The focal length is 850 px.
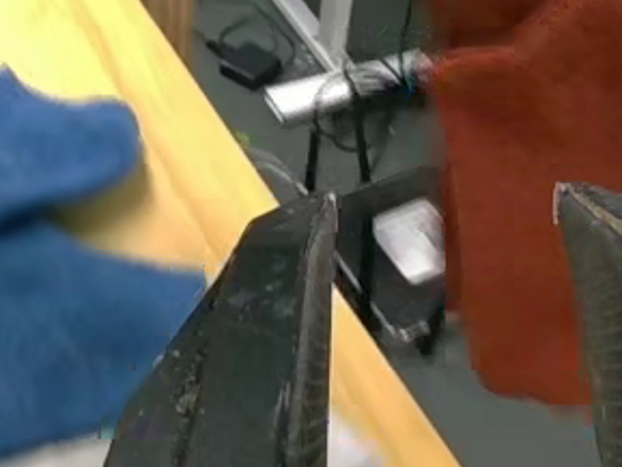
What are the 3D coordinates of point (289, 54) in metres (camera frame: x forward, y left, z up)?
(1.343, 0.036, 0.290)

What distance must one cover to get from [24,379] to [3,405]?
1.1 centimetres

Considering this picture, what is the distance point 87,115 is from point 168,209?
0.181 feet

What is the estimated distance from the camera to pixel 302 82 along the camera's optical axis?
4.182 feet

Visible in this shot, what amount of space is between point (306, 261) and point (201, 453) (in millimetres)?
22

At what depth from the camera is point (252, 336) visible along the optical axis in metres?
0.073

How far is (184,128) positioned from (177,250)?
2.85 inches

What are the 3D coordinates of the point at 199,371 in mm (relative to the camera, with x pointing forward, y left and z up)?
(71, 9, -11)

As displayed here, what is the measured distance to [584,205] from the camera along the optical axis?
3.71 inches

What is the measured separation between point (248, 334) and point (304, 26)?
132.0 centimetres

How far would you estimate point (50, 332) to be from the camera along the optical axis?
301 millimetres

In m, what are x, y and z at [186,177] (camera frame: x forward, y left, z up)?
(0.367, 0.054, 0.025)

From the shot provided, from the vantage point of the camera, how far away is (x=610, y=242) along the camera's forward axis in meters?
0.084

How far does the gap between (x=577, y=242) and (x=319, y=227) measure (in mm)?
32

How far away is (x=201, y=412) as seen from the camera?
0.068 metres

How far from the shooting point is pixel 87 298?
311 mm

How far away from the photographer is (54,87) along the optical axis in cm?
39.9

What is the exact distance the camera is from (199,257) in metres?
0.339
